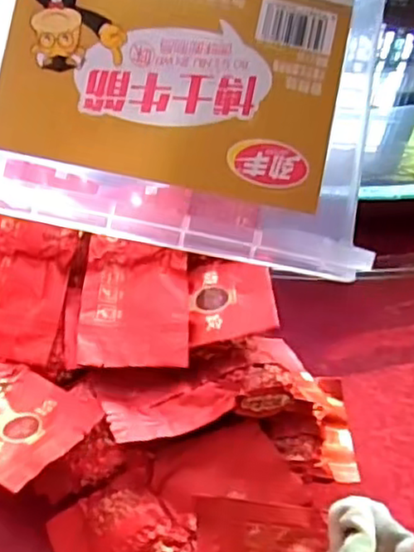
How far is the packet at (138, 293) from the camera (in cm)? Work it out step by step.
Edge pixels: (131, 241), (131, 367)
Actual size ≈ 6.6 cm
Apparent size = 367 - 241 = 126 px
Focal length ≈ 660 px
Depth = focal length · actual size / apparent size = 660 · 6.6 / 126 = 34.6 cm
